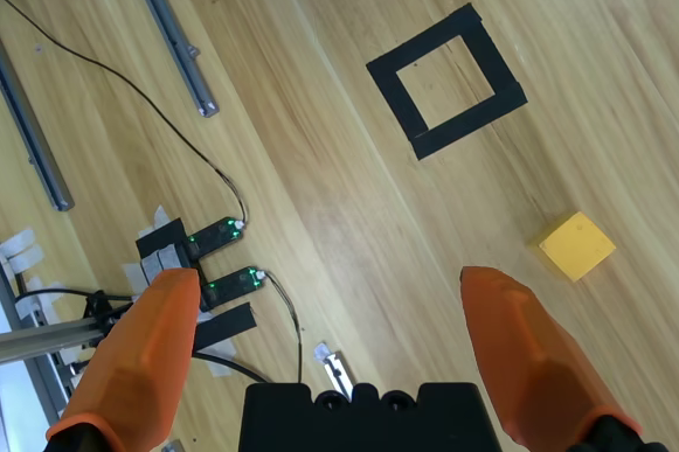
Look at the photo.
Input: For my lab report, what is the width of the black tape square? I need it in inches.
Output: 4.0 inches.
Input: In this image, is the yellow cube narrower than 3 inches? Answer yes or no.
Output: Yes.
Input: Okay, the black tape square versus the yellow cube: which one's closer to the camera?
Output: The yellow cube.
